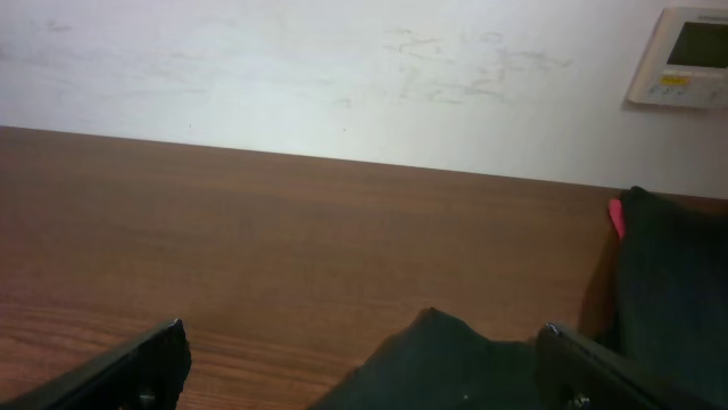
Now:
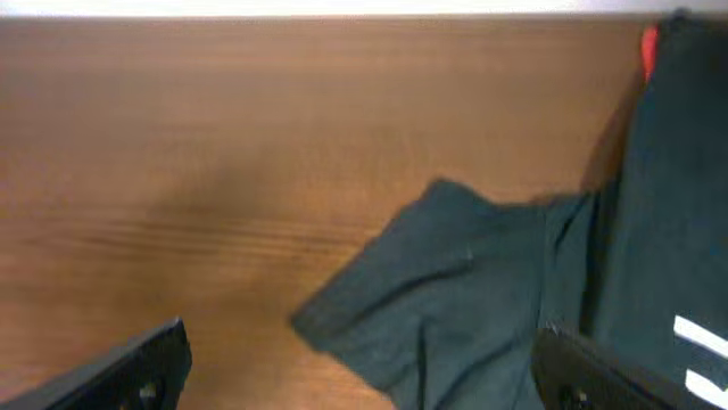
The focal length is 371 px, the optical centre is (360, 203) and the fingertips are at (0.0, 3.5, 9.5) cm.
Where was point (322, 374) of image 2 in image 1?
out of view
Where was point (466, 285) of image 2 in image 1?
out of view
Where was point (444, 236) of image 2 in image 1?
[436, 372]
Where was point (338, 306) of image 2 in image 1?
out of view
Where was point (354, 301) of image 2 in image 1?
out of view
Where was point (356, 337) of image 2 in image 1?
out of view
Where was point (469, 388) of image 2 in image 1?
out of view
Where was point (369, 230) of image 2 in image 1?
[352, 360]
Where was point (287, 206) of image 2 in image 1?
[266, 326]
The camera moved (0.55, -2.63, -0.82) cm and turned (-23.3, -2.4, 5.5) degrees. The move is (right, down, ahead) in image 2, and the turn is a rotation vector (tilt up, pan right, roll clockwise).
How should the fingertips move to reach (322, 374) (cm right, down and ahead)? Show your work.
Match in image 1: out of view, so can't triangulate
Depth ≈ 25.9 cm
Right of the camera = (x - centre x) * depth / focal length = (322 - 360) * 25.9 / 371 = -2.7 cm
Down from the camera = (y - centre y) * depth / focal length = (374 - 203) * 25.9 / 371 = 11.9 cm
From the fingertips = (right, down, depth) - fingertips = (-2.7, 11.9, 25.9) - (0.0, 3.5, 9.5) = (-2.7, 8.4, 16.4) cm
If I closed now, would that point be between the fingertips? no
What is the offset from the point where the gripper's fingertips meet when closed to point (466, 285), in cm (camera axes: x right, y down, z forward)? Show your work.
Match in image 1: out of view, so can't triangulate
Depth ≈ 29.5 cm
Right of the camera = (x - centre x) * depth / focal length = (466 - 360) * 29.5 / 371 = 8.4 cm
Down from the camera = (y - centre y) * depth / focal length = (285 - 203) * 29.5 / 371 = 6.5 cm
From the fingertips = (right, down, depth) - fingertips = (8.4, 6.5, 29.5) - (0.0, 3.5, 9.5) = (8.4, 3.0, 20.0) cm
If I closed now, would that point be between the fingertips? no
